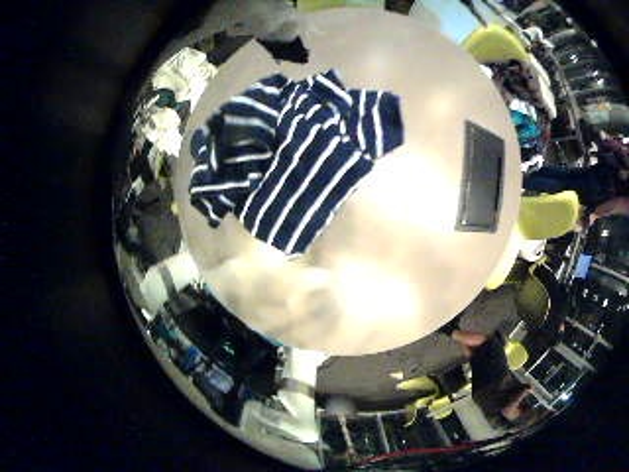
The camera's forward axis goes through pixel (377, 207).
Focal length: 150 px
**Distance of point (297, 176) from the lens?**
~6.6 in.

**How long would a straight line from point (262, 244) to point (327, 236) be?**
~4.8 in.

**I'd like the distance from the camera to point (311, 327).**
~9.5 in.

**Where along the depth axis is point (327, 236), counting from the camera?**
~9.1 in.

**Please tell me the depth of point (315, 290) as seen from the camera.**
~9.3 in.

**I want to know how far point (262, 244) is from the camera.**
~8.4 in.

